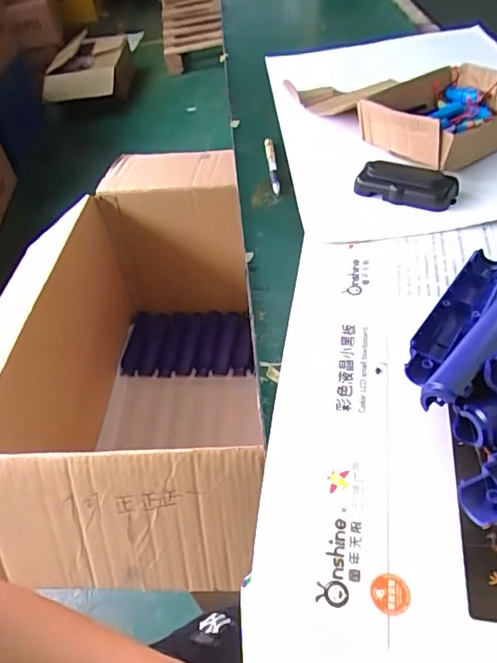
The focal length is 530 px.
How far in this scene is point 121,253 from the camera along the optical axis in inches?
41.21

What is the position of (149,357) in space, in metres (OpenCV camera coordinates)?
(-0.198, 0.051, 1.049)

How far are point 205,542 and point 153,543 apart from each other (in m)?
0.058

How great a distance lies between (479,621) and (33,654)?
0.237 meters

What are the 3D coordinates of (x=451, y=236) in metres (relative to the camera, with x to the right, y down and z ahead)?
(0.207, -0.096, 0.536)

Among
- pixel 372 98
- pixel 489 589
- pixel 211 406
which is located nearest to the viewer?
pixel 489 589

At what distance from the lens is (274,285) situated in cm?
51.6

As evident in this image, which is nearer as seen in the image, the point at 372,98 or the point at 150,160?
the point at 372,98

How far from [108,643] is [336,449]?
185 millimetres

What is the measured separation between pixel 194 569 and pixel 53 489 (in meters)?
0.180

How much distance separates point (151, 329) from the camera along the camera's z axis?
1080mm

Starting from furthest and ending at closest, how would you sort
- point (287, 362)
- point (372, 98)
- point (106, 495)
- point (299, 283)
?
point (372, 98), point (106, 495), point (299, 283), point (287, 362)

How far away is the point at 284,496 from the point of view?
352 millimetres

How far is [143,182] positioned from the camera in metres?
1.124

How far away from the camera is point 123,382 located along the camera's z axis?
41.08 inches

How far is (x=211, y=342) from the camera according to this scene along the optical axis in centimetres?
102.4

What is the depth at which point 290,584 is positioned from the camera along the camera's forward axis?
0.312m

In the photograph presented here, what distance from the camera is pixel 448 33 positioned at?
1007 millimetres

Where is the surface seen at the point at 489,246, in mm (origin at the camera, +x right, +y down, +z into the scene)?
(237, -83, 519)

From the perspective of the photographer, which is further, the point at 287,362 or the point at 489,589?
the point at 287,362

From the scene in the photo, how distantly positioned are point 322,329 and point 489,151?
1.236 feet

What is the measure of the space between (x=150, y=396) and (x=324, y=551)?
29.66 inches

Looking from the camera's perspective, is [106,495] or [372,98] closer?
[106,495]
